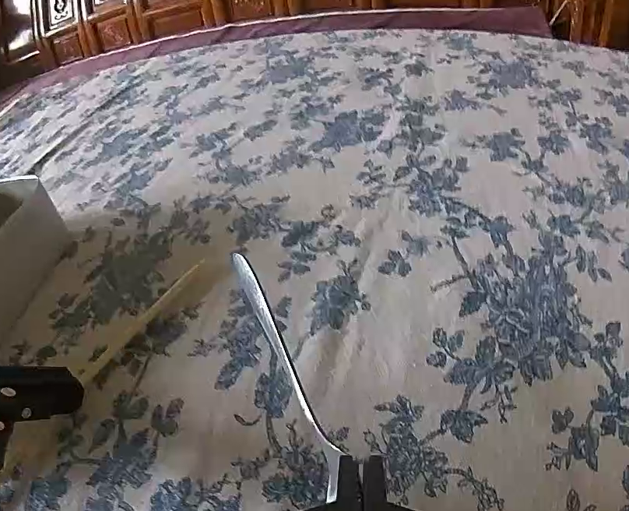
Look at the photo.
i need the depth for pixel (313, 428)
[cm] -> Its depth is about 18.6 centimetres.
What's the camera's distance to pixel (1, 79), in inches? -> It's 61.6 inches away.
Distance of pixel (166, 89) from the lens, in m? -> It's 0.532 metres away.
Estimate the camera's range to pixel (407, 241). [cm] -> 26.0 centimetres from the camera.
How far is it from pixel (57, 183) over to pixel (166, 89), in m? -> The distance is about 0.184 metres.
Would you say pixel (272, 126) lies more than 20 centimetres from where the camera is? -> yes
